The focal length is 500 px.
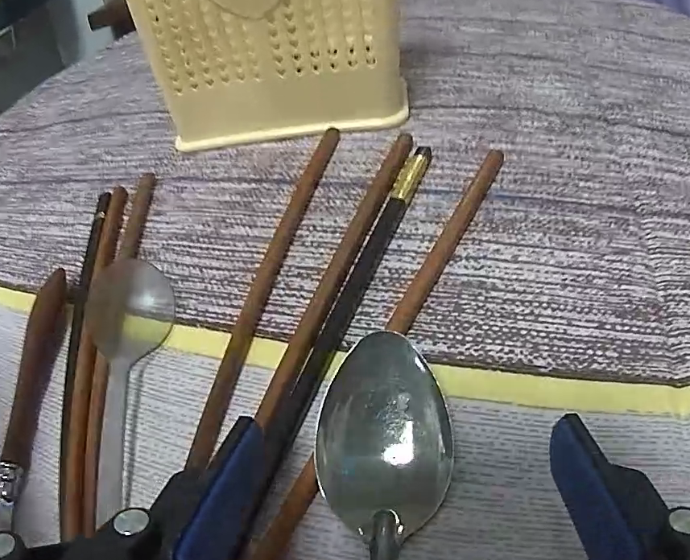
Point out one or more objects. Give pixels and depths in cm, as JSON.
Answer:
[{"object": "pale spoon", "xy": [133, 305], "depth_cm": 18.8}, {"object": "striped purple cloth", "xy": [646, 224], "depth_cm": 17.9}, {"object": "wooden-handled spoon", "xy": [33, 368], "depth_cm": 16.9}, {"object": "dark metal spoon", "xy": [387, 441], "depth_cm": 12.0}, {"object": "cream perforated utensil holder", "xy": [263, 15], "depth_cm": 20.9}]

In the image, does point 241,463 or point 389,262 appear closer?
point 241,463

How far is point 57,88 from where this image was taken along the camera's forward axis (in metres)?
0.426

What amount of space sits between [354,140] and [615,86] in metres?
0.173

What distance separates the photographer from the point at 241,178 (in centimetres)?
24.1

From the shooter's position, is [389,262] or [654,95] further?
[654,95]

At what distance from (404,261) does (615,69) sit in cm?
23.2

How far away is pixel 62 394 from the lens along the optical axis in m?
0.166

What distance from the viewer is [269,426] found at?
0.467 ft

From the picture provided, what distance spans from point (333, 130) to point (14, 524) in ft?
0.754

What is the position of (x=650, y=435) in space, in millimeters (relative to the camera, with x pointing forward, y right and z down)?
(120, 89, 46)

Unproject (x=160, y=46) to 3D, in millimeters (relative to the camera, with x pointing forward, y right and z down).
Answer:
(222, -98, -119)

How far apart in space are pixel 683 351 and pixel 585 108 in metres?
0.167

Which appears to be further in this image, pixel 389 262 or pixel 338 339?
pixel 389 262

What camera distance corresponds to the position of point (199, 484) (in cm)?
8.6

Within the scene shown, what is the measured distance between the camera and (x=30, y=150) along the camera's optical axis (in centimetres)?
32.7

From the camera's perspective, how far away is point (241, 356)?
16.5 cm

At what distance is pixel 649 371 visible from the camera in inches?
5.29
